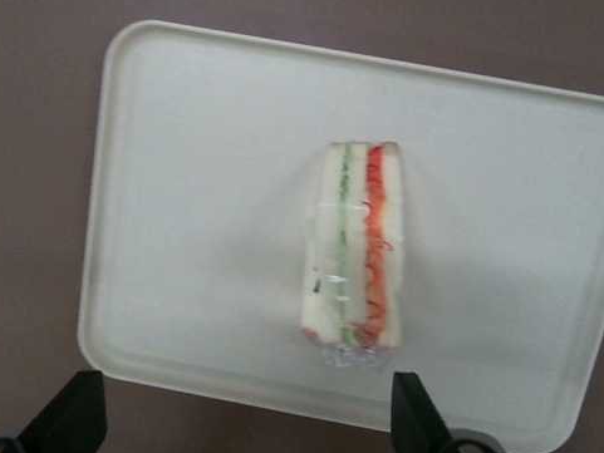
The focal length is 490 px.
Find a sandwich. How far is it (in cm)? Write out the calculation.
Pixel: (352, 256)
Edges: (305, 248), (403, 251)
Span in the image = √((403 - 305)² + (251 - 248)²) = 98 px
Actual span ≈ 6.3 cm
Depth = focal length × actual span / span in the image = 490 × 6.3 / 98 = 31.5 cm
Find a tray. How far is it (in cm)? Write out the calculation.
Pixel: (196, 128)
Edges: (324, 418), (390, 60)
Span in the image = √((390 - 324)² + (418 - 60)²) = 364 px
Actual span ≈ 26.9 cm
Depth = focal length × actual span / span in the image = 490 × 26.9 / 364 = 36.2 cm
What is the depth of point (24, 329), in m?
0.386
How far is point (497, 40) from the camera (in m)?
0.323
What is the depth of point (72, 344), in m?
0.385
